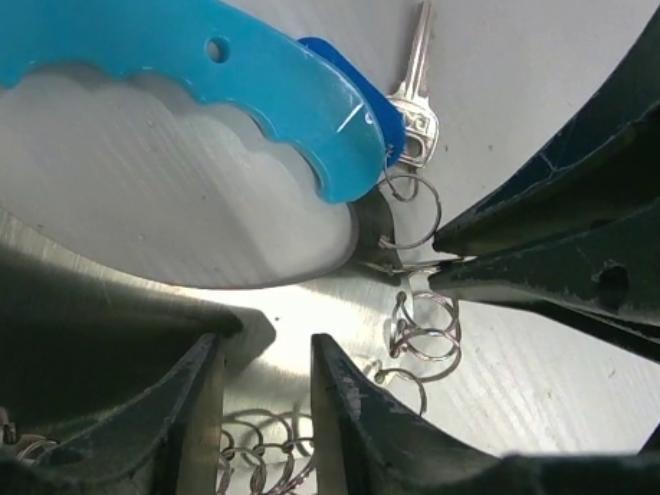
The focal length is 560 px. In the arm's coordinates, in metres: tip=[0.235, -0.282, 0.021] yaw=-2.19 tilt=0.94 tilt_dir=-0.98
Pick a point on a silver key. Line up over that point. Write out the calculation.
Silver key: at (411, 98)
Where the gripper would land: (248, 338)
Offset right in the picture: about 0.056 m
Offset up in the picture: about 0.072 m
Picture right, in the arm's axes = (cos(yaw), sin(yaw)) = (cos(-2.19), sin(-2.19)) = (-0.580, -0.814)
Picture up, in the arm's axes = (-sin(yaw), cos(yaw)) = (0.814, -0.580)
Move = offset right * picture right + offset up * picture up = 0.056 * (-0.580, -0.814) + 0.072 * (0.814, -0.580) = (0.026, -0.087) m
New position = tip + move = (0.235, -0.282) + (0.026, -0.087) = (0.261, -0.369) m
Distance to move = sqrt(0.026^2 + (-0.087)^2) = 0.091 m
Lined up before moving (within 0.02 m)? 0.091 >= 0.02, so no
